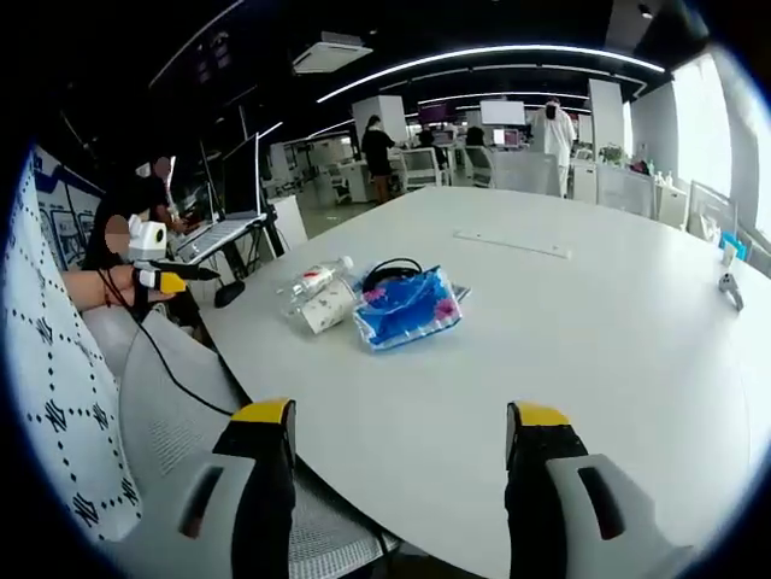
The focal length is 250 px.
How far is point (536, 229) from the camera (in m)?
0.613
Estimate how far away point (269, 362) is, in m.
0.356
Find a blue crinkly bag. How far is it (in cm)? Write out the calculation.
Pixel: (405, 310)
Edges: (356, 324), (452, 292)
Size in pixels = √((452 - 356)² + (324 - 292)²) = 101 px
Actual size ≈ 14.0 cm
Depth = focal length × actual size / size in pixels = 250 × 14.0 / 101 = 34.7 cm
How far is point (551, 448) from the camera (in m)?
0.064
